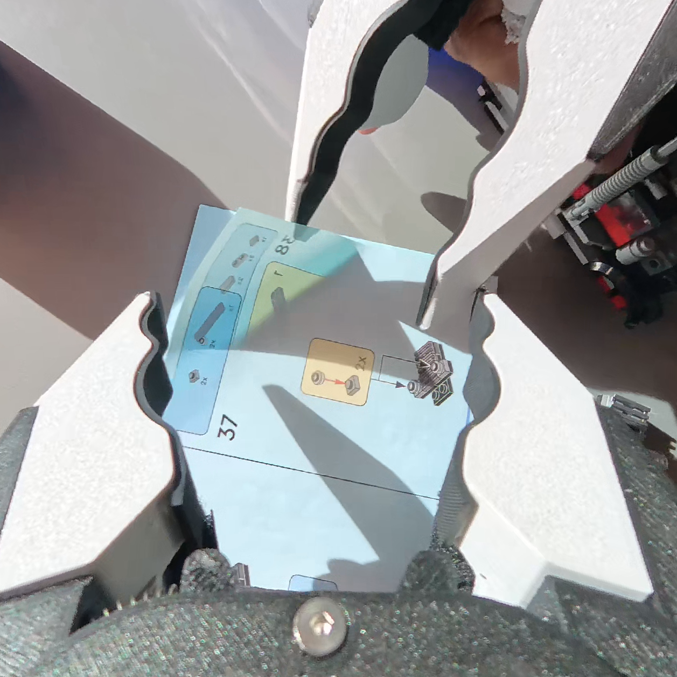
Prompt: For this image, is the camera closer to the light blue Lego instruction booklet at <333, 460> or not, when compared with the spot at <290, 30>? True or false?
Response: true

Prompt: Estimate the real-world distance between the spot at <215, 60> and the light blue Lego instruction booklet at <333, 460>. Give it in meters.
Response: approximately 0.184 meters

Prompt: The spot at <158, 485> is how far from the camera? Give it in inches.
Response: approximately 2.7 inches

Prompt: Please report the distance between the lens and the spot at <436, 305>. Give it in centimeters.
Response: approximately 13.6 centimeters

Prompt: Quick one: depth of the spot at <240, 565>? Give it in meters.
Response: approximately 0.152 meters

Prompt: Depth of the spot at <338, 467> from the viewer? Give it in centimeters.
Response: approximately 16.5 centimeters

